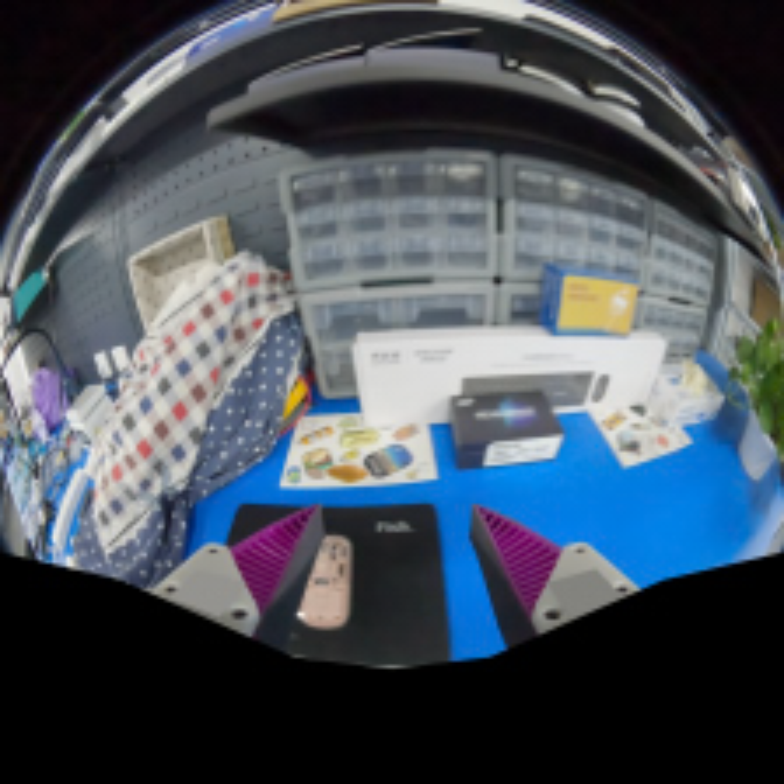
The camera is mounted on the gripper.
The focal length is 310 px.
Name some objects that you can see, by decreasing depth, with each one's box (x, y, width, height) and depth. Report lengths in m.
clear plastic drawer cabinet: [301, 284, 193, 115], 0.442 m
sticker sheet: [280, 413, 158, 77], 0.438 m
long white box: [354, 326, 314, 101], 0.417 m
clear plastic drawer cabinet: [497, 284, 45, 42], 0.414 m
checkered cloth: [74, 315, 230, 273], 0.389 m
sticker sheet: [588, 406, 105, 63], 0.387 m
small black box: [452, 392, 112, 77], 0.372 m
clear plastic drawer cabinet: [280, 150, 217, 140], 0.352 m
yellow and blue box: [539, 262, 101, 74], 0.344 m
clear plastic drawer cabinet: [500, 158, 148, 126], 0.331 m
checkered cloth: [94, 252, 200, 304], 0.291 m
black flat box: [228, 504, 224, 164], 0.264 m

